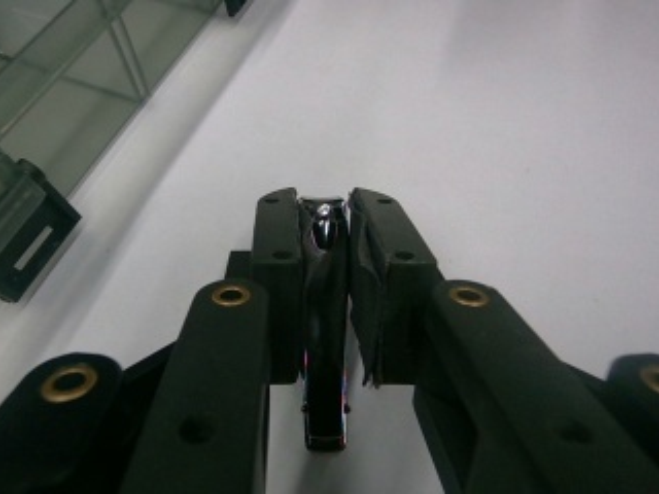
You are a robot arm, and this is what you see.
<question>Need to know the nearer one: pixel (425, 266) or pixel (423, 223).</question>
<answer>pixel (425, 266)</answer>
<question>Checking: how far is pixel (68, 101) from pixel (425, 266) (centimeters)? A rough figure will do. Leave out the unit.</question>
<answer>10</answer>
<question>Is pixel (297, 353) nearer to the point the photo was taken from than pixel (147, 161)?</question>
<answer>Yes.</answer>
<question>How far is pixel (68, 101) from me, looking through this camera (centimeters)? A rough figure will do. Leave out the unit.</question>
<answer>11</answer>
<question>From the camera, how far is pixel (569, 322) (centimeters)? A rough figure will do. Leave out the unit.</question>
<answer>11</answer>
<question>Give the depth of pixel (462, 202) relative to the camera. Give it in centimeters. A rough figure will do. Leave out the unit.</question>
<answer>13</answer>
